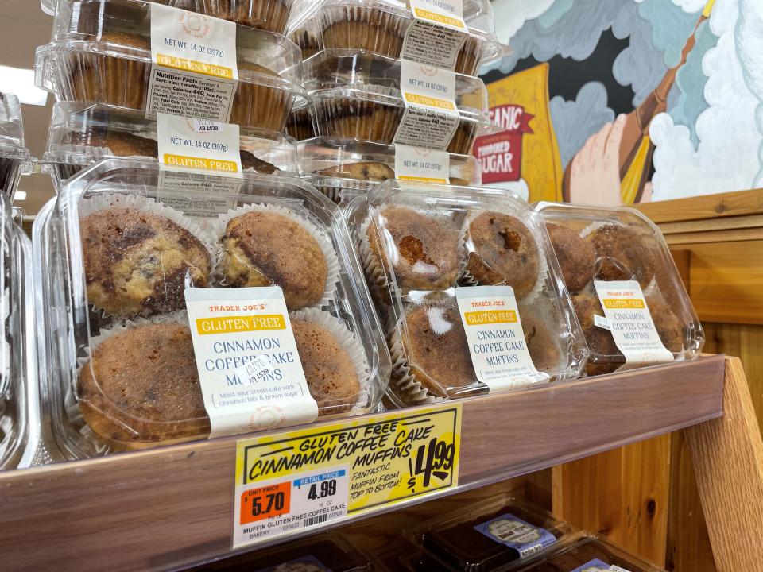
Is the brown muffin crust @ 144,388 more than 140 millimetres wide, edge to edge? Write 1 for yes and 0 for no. 0
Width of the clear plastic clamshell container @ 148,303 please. 166 millimetres
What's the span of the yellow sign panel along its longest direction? 127 millimetres
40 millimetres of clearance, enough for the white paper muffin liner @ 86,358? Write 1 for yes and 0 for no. 0
